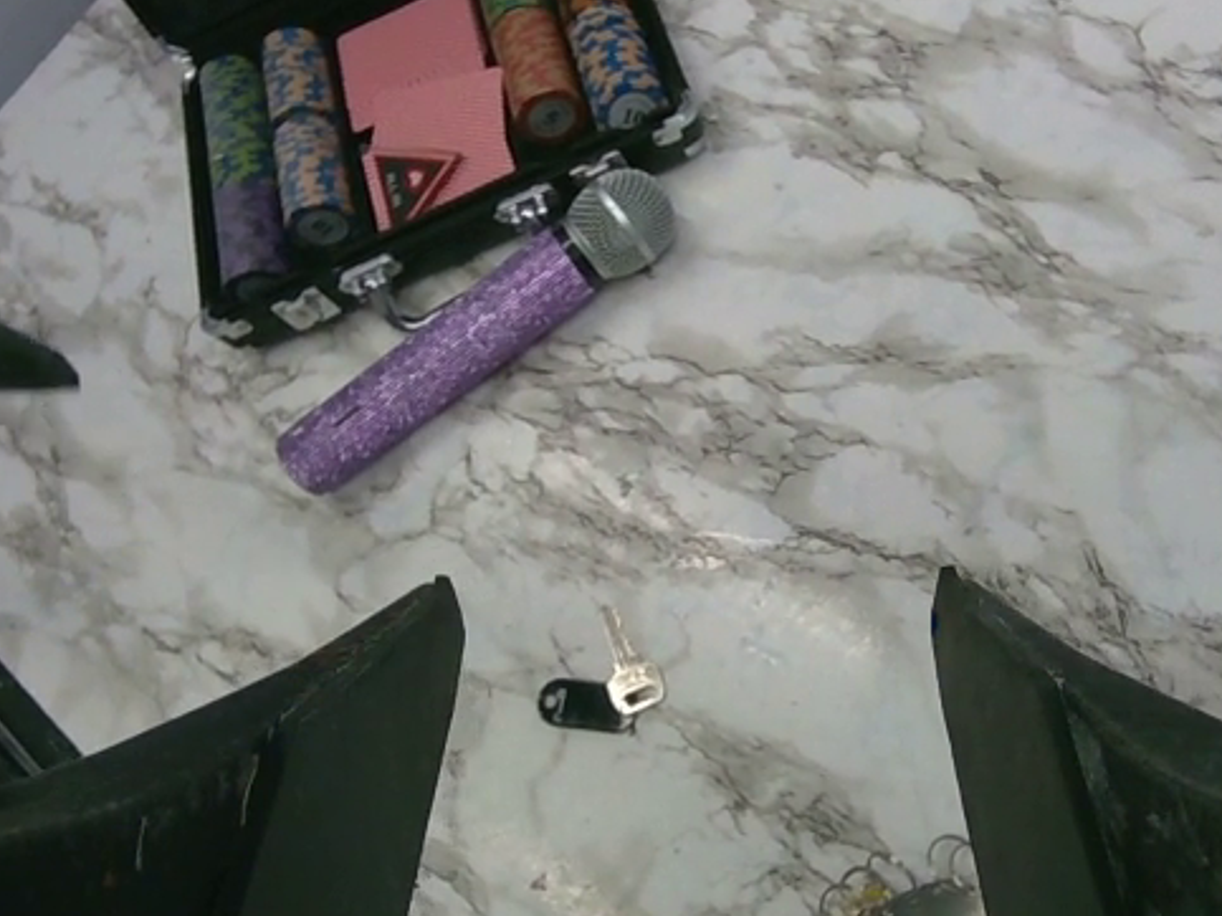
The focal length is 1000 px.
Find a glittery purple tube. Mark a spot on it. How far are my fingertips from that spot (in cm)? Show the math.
Where the fingertips would meet: pixel (694, 602), depth ≈ 14.9 cm
Glittery purple tube: pixel (540, 287), depth ≈ 49.7 cm
Ahead = object depth - fingertip depth = 49.7 - 14.9 = 34.8 cm
Right of the fingertips ≈ -9.2 cm
Down from the fingertips ≈ -11.2 cm
Distance = √(ahead² + right² + down²) = √(34.8² + (-9.2)² + (-11.2)²) = 37.7 cm
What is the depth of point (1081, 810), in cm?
8.9
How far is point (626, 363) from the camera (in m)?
0.513
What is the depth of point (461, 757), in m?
0.462
